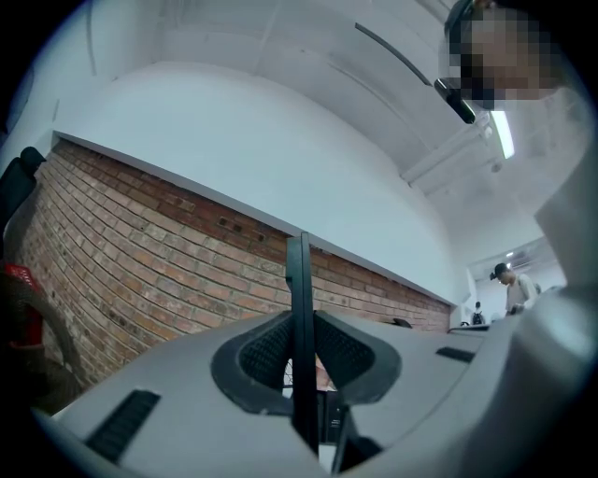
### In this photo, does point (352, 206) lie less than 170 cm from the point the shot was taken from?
yes

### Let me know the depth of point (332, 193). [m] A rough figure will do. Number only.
0.75

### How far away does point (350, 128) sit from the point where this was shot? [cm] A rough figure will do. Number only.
132

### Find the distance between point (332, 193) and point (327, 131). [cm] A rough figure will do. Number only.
75

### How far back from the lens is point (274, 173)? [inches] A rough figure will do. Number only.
25

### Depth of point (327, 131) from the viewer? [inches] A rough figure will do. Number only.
41

